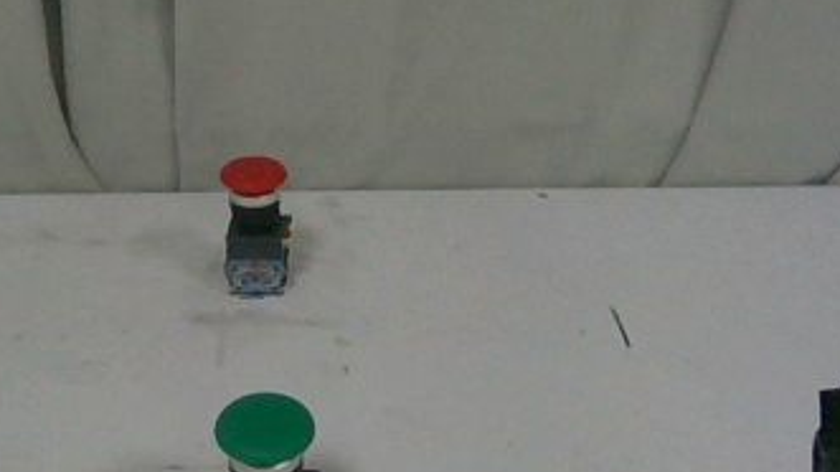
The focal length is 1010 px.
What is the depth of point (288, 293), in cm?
59.8
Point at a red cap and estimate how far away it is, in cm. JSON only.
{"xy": [247, 176], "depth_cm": 56.6}
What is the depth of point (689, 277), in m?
0.608
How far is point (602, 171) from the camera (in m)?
0.692
